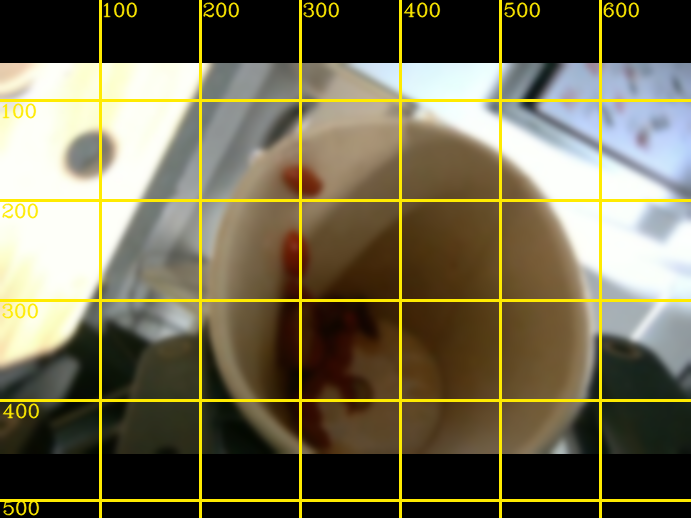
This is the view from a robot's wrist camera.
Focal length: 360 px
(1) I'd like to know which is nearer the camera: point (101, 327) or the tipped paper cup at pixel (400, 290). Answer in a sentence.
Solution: Between point (101, 327) and the tipped paper cup at pixel (400, 290), the one that comes first in depth is the tipped paper cup at pixel (400, 290).
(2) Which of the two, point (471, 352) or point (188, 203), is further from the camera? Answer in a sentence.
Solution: Between point (471, 352) and point (188, 203), the object deeper in the scene is point (188, 203).
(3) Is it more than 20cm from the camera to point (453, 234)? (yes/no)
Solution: No
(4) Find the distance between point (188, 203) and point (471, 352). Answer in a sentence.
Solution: The estimated distance from point (471, 352) to point (188, 203) is 164.8cm.
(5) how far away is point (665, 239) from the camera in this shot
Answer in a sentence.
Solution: In this image, the depth of point (665, 239) is roughly 133.2cm.
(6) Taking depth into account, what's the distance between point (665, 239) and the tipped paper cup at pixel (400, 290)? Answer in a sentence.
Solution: From point (665, 239) to the tipped paper cup at pixel (400, 290) it is 168.1cm.
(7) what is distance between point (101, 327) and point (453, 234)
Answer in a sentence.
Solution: The 3D distance between point (101, 327) and point (453, 234) comes to 152.8cm.
